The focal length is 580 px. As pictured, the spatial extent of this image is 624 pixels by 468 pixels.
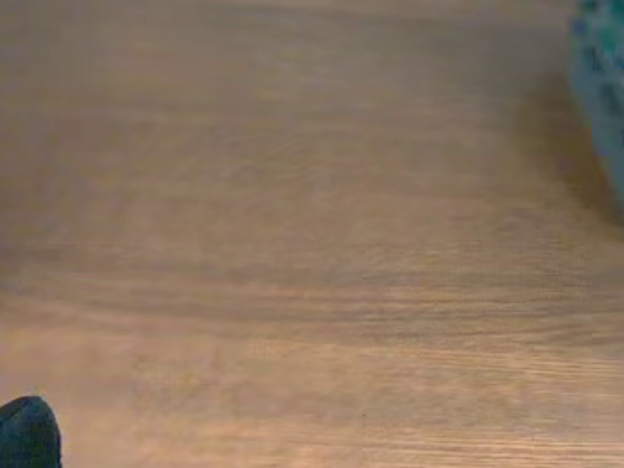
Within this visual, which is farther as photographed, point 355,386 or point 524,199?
point 524,199

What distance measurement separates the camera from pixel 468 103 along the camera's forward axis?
0.425m

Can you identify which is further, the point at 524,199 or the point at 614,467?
the point at 524,199

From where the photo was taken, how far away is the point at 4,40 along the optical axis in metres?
0.439

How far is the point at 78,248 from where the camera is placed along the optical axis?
1.182 feet

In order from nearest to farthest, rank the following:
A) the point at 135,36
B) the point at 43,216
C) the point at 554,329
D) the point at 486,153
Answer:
the point at 554,329, the point at 43,216, the point at 486,153, the point at 135,36

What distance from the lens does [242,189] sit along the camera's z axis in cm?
38.3

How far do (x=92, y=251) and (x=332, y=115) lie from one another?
0.598 ft

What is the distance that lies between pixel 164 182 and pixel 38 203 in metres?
0.076

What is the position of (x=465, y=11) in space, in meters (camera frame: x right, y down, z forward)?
(0.129, -0.186, 0.473)

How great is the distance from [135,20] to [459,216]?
0.942ft

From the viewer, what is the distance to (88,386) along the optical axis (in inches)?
12.65

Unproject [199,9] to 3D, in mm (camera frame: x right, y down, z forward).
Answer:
(-87, -176, 462)

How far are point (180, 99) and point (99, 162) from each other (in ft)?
0.235

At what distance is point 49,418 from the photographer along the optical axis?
0.096m

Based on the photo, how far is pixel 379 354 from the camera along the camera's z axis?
13.09 inches

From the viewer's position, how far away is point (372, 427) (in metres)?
0.313

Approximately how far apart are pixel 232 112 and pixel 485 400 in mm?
253

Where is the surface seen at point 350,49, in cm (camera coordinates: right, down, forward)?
(3.1, -14.3, 44.7)

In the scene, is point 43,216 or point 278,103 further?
point 278,103

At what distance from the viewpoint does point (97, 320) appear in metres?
0.339

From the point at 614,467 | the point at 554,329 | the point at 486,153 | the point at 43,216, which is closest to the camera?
the point at 614,467

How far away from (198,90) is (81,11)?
12.2 centimetres
